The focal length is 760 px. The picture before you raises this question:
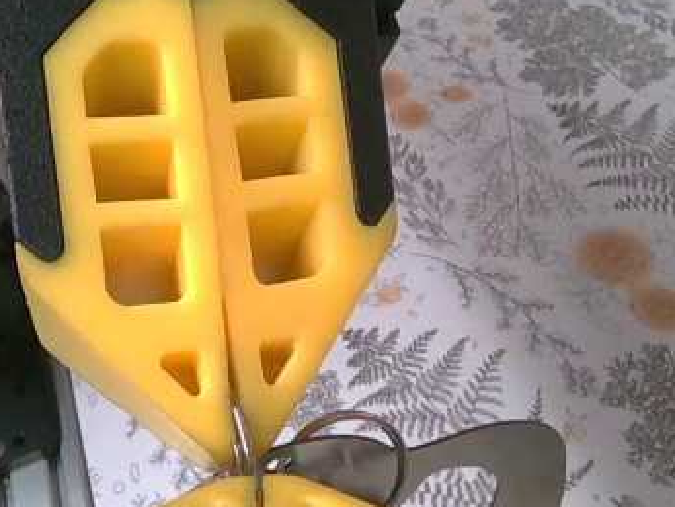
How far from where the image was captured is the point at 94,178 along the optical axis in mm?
97

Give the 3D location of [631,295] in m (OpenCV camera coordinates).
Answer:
(0.161, 0.023, 0.441)

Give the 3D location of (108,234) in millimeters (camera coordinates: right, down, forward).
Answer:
(-29, -2, 94)

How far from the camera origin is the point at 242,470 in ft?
0.33

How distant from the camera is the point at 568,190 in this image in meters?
0.50

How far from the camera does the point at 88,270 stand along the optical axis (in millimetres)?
92

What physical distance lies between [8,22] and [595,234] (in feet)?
1.40

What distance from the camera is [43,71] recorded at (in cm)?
9.1

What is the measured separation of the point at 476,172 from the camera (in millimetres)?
515

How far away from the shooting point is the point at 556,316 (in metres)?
0.44

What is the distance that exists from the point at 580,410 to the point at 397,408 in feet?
0.30

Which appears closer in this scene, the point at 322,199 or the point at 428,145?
the point at 322,199

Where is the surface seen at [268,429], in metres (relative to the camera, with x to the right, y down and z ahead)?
(-0.009, 0.023, 0.101)

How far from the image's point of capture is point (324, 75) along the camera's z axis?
4.06 inches

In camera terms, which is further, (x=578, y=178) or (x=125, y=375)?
(x=578, y=178)

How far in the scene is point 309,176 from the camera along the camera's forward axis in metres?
0.10

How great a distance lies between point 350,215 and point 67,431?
36.7cm

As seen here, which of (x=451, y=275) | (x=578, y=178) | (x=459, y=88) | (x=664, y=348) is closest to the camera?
(x=664, y=348)

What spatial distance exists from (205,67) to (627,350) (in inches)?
14.58

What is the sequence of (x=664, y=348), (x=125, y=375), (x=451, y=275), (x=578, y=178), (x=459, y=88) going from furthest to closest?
1. (x=459, y=88)
2. (x=578, y=178)
3. (x=451, y=275)
4. (x=664, y=348)
5. (x=125, y=375)

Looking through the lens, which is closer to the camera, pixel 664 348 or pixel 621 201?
pixel 664 348

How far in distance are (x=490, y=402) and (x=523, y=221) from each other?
128mm

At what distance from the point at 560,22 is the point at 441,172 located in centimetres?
18.7
